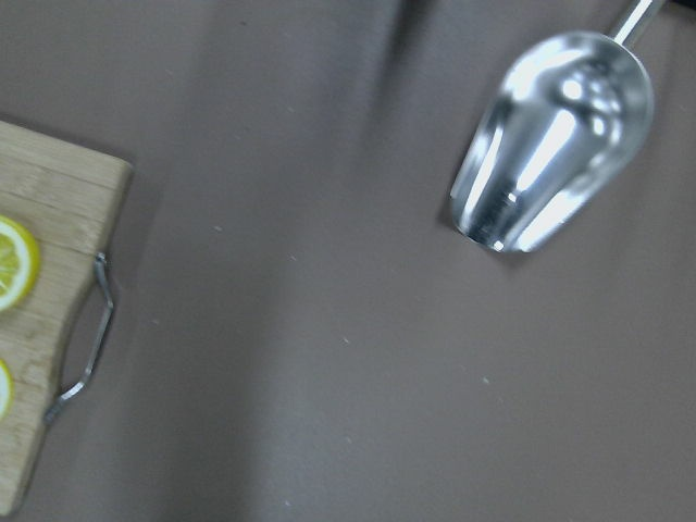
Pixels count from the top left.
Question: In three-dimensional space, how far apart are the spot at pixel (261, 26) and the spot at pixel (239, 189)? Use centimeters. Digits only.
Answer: 11.4

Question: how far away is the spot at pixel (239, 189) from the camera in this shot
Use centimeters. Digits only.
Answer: 34.3

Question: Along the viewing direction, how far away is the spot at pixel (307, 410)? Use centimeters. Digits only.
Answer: 34.3

